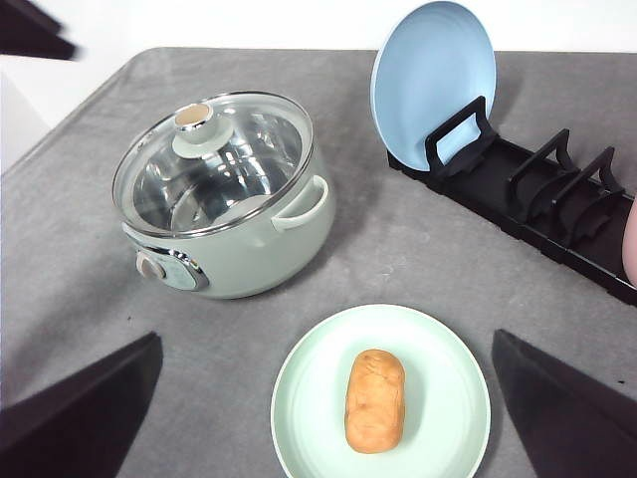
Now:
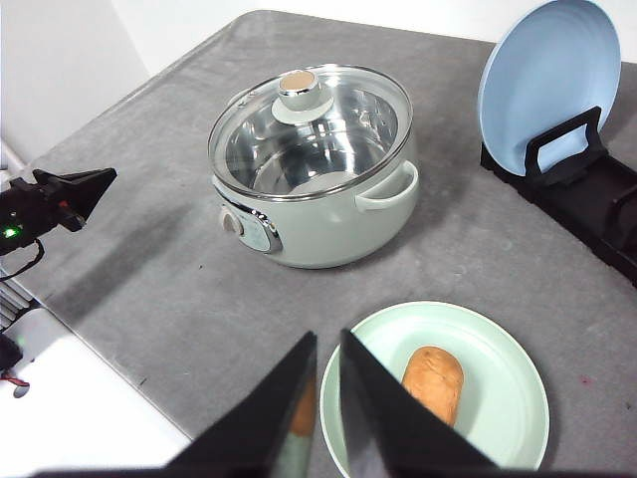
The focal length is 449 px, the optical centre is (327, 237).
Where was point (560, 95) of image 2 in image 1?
[447, 90]
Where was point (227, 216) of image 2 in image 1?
[145, 262]
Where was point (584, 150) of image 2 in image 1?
[478, 138]
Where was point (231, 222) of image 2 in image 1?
[150, 267]
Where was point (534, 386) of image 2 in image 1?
[471, 367]
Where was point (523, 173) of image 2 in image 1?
[427, 168]
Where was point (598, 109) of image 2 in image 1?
[482, 98]
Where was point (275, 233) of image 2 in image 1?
[198, 270]
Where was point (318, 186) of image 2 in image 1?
[237, 214]
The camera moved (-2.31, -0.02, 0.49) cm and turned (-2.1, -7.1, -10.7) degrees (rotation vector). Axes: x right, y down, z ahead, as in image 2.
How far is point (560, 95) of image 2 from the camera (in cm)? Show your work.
Same point in image 1: (447, 90)
Lens distortion: small
Corrected for the turn = (447, 90) rotated by (2.1, 7.1, 10.7) degrees = (539, 96)
Shift in x = 539 - 560 = -21 px
Pixels from centre = 539 - 327 = 212 px
Depth = (focal length · move right - pixels from centre · move ahead) / shift = (449 · (-2.31) - 212 · 0.49) / (-21) = (-1037.19 - 103.88) / (-21) = -1141.07 / (-21) = 54.3 cm
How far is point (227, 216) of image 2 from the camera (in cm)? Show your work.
Same point in image 1: (145, 262)
Lens distortion: small
Corrected for the turn = (145, 262) rotated by (2.1, 7.1, 10.7) degrees = (207, 217)
Shift in x = 207 - 227 = -20 px
Pixels from centre = 207 - 327 = -120 px
Depth = (focal length · move right - pixels from centre · move ahead) / shift = (449 · (-2.31) - (-120) · 0.49) / (-20) = (-1037.19 - (-58.8)) / (-20) = -978.39 / (-20) = 48.9 cm
